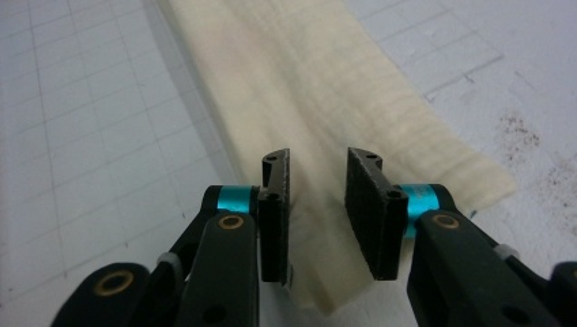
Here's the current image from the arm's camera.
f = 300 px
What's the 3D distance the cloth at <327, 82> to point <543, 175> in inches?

3.8 inches.

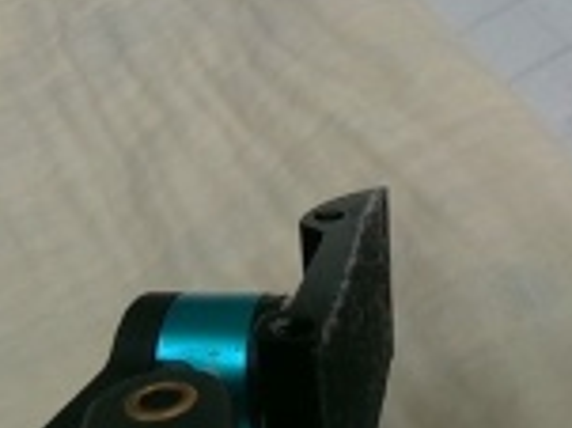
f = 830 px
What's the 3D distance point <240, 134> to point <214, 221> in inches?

0.9 inches.

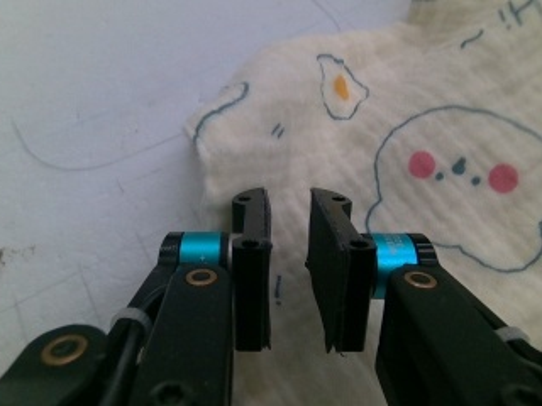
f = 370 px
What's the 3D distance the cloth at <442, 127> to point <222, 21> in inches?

4.3 inches.

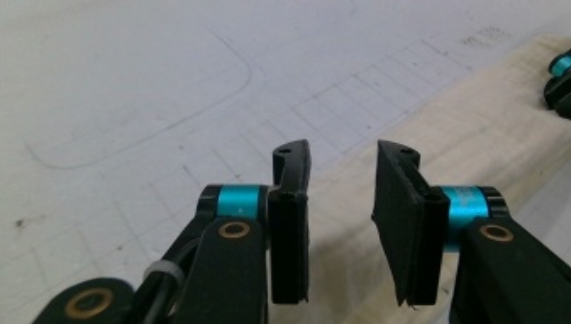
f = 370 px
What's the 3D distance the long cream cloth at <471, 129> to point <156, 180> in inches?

7.6 inches.

